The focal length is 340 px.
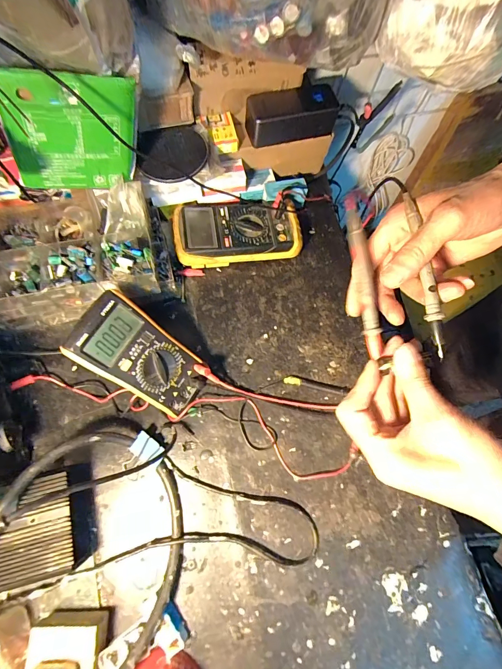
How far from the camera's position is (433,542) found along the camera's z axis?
42.0 cm

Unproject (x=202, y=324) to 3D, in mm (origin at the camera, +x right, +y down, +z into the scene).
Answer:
(-72, -16, 492)

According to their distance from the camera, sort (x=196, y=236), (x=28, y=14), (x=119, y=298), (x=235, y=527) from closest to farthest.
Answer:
1. (x=28, y=14)
2. (x=119, y=298)
3. (x=235, y=527)
4. (x=196, y=236)

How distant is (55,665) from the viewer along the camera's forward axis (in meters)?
0.33

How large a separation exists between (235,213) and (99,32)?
0.27 metres

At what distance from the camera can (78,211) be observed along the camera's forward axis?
43.2cm

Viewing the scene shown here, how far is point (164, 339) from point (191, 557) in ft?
0.85

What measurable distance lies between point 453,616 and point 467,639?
0.077 feet

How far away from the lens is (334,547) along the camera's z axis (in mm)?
408

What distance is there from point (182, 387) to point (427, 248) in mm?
310

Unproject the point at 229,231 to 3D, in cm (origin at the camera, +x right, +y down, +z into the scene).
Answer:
(-3.2, -15.6, 49.7)

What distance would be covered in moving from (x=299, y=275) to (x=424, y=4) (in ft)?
1.04

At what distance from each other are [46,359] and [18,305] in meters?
0.10

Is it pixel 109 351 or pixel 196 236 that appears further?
pixel 196 236

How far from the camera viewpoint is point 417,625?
0.39m

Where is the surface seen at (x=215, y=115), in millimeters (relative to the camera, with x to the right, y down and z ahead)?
(-53, -326, 489)

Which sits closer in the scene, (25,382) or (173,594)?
(173,594)

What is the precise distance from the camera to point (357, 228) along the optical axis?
0.944ft

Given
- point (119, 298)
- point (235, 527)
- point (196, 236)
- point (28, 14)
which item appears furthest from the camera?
point (196, 236)

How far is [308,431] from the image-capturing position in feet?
1.48

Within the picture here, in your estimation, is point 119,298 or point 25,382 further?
point 25,382

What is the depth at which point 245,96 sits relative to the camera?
18.91 inches

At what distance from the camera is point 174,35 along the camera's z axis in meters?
0.36
